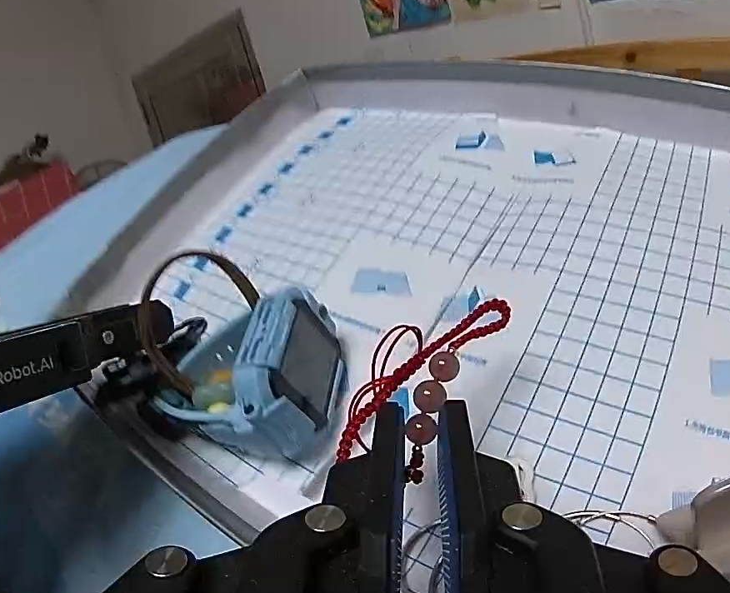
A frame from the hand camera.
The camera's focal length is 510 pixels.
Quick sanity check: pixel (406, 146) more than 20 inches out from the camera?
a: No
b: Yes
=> a
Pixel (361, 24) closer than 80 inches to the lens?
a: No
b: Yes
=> b
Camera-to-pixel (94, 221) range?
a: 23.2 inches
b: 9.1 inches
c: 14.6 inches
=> c
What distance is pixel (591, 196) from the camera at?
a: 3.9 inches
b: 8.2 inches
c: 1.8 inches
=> b
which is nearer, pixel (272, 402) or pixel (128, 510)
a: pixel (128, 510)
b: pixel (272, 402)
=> b
